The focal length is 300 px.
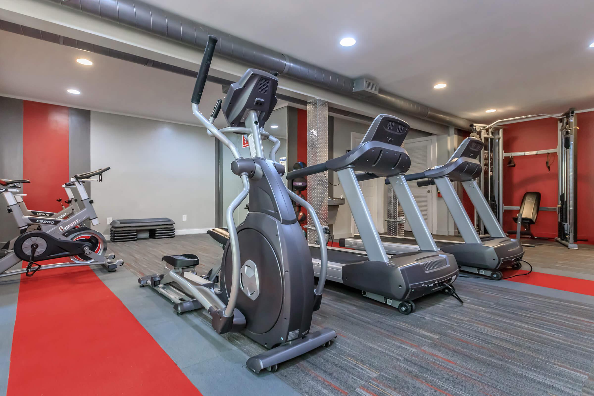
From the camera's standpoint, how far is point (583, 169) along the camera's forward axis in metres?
5.84

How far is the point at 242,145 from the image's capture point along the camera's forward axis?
5.75m

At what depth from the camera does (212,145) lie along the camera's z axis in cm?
711

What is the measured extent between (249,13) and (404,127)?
185 cm

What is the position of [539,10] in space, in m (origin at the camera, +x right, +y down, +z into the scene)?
(2.30, -1.78, 2.81)

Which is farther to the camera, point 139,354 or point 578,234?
point 578,234

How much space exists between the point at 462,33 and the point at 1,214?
7.10 meters

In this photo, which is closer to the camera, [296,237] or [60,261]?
[296,237]

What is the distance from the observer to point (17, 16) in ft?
7.83

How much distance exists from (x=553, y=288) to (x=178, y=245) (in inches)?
198

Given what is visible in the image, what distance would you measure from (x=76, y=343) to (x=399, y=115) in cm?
580

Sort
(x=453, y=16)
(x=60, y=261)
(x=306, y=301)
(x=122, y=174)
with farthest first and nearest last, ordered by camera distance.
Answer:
(x=122, y=174) > (x=60, y=261) > (x=453, y=16) > (x=306, y=301)

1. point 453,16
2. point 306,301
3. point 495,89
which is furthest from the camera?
point 495,89

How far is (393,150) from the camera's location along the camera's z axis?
7.81 feet

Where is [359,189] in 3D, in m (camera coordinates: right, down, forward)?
(0.49, -0.07, 2.33)

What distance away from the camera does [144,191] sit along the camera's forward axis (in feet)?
20.4

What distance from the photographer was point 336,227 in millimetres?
6164

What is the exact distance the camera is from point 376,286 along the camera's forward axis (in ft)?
7.43

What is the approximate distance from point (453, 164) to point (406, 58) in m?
1.57

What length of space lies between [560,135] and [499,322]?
5.32 meters

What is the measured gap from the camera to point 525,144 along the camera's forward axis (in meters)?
6.58

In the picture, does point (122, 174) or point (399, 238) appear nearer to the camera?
point (399, 238)

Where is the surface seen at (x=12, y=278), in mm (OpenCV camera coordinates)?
(-2960, 834, 3084)
